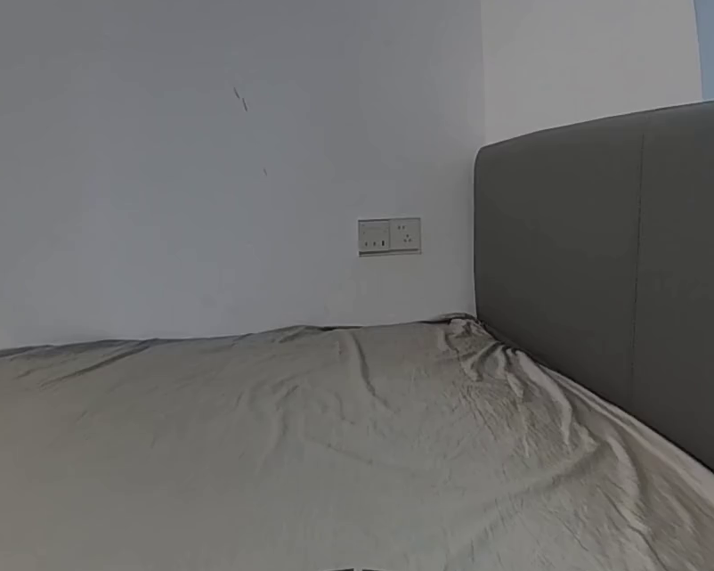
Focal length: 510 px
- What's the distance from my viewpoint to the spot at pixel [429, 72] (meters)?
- It's roughly 1.35 meters from the lens.
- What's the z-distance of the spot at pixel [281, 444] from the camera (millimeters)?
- The depth is 730 millimeters.
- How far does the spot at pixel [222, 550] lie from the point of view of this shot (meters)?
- I'd estimate 0.48 meters.
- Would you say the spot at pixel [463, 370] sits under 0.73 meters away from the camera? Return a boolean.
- False
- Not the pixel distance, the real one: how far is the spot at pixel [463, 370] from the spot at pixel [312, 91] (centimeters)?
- About 83 centimeters.
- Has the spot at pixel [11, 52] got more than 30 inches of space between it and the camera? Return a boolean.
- True
